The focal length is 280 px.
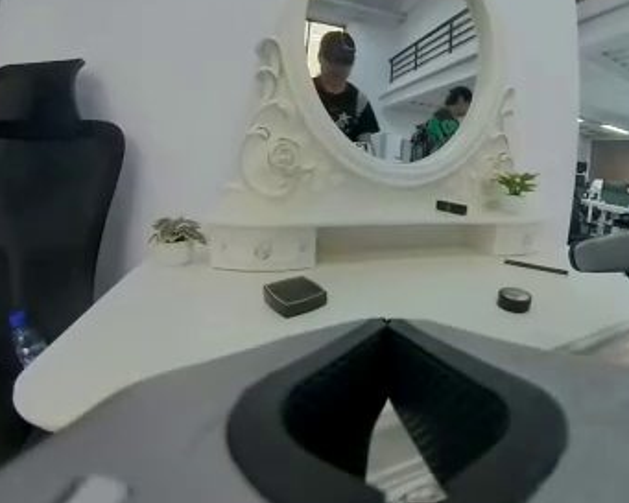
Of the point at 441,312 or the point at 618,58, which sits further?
the point at 618,58

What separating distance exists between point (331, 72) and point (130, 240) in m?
0.60

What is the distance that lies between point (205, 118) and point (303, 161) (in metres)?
0.25

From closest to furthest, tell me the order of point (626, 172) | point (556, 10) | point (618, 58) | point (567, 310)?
point (567, 310)
point (556, 10)
point (618, 58)
point (626, 172)

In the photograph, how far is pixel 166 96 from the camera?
54.7 cm

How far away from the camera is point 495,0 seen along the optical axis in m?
0.42

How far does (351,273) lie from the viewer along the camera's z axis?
480 mm

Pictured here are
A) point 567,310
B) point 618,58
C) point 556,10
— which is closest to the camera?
point 567,310

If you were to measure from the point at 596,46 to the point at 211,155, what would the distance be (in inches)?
136.27

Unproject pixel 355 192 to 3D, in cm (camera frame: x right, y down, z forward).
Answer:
(8.3, -12.2, 56.8)

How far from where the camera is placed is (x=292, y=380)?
0.08 metres

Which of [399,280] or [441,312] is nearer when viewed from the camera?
[441,312]

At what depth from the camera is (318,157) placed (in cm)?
53.7

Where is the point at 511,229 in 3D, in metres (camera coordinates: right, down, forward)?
(0.423, -0.030, 0.509)

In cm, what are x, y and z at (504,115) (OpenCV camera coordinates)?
(46.4, -32.4, 52.2)

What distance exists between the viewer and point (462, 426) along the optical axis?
71 mm

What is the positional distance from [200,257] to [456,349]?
1.625 ft

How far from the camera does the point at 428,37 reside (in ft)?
1.63

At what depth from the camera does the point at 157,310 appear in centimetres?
35.0

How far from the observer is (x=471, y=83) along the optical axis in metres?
0.54

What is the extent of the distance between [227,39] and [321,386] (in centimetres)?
67.6

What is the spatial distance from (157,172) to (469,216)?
69.3 cm

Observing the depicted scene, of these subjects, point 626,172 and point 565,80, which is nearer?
point 565,80
